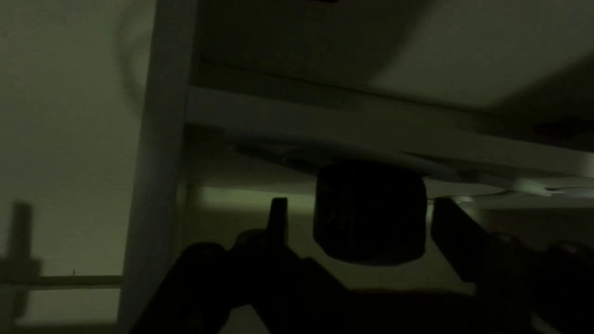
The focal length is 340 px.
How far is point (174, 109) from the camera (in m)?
0.105
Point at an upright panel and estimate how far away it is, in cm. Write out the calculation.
Pixel: (158, 162)
Edge pixels: (136, 163), (179, 168)
Size in the image = √((179 - 136)² + (168 - 163)²) = 43 px
True size ≈ 1.2 cm
Depth = focal length × true size / size in the image = 340 × 1.2 / 43 = 9.5 cm
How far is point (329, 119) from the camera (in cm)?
12.4
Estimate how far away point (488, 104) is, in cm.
57.7
